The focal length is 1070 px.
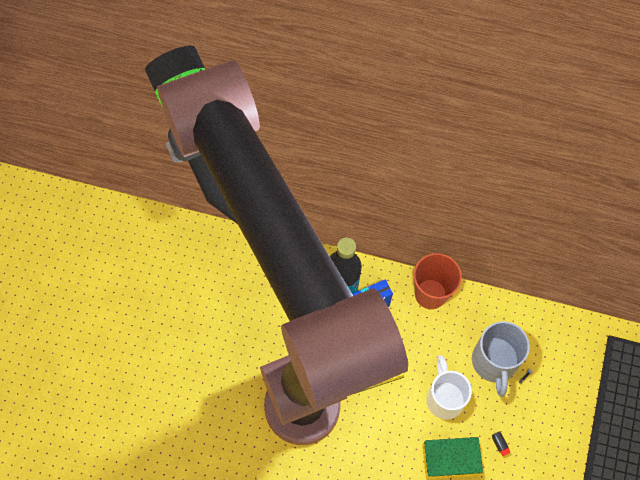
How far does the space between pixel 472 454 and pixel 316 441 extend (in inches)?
10.42

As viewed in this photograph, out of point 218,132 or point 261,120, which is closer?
point 218,132

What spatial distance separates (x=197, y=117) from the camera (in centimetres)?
137.7

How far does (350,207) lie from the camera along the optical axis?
2.86 metres

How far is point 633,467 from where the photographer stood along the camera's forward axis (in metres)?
1.81

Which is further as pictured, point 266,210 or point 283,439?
point 283,439

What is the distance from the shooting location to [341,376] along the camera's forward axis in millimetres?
1113

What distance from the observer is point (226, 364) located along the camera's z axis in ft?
6.16

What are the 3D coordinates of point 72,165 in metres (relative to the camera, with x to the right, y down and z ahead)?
(-0.671, -0.202, 2.889)

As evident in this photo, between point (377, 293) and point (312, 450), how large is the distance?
29.45 inches

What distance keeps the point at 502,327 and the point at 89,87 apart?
159.5 centimetres

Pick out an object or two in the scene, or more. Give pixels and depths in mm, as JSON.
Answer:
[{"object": "cup", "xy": [436, 280], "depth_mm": 1937}, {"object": "sponge", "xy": [452, 458], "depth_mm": 1793}]

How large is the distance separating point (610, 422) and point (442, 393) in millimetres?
293

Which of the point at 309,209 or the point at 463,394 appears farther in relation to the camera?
the point at 309,209

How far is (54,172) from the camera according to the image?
2.88 metres

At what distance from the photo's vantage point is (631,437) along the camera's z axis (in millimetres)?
1834

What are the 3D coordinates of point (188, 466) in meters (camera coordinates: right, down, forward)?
(-0.223, 0.385, 1.811)

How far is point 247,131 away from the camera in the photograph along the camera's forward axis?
53.10 inches
